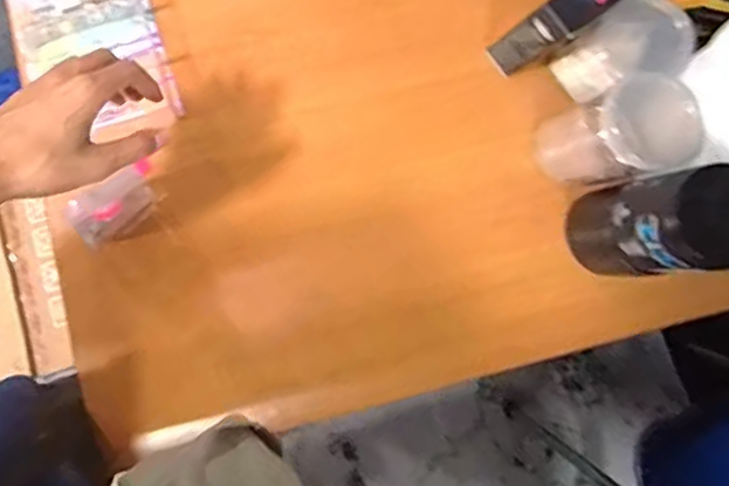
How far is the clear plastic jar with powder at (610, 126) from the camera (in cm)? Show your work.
Edge pixels: (535, 154), (700, 113)
True span ≈ 18.0 cm
Span in pixels = √((700 - 535)² + (154 - 113)²) = 170 px
Focal length ≈ 720 px
Distance from the camera = focal length × true span / span in pixels = 720 × 18.0 / 170 = 76.2 cm
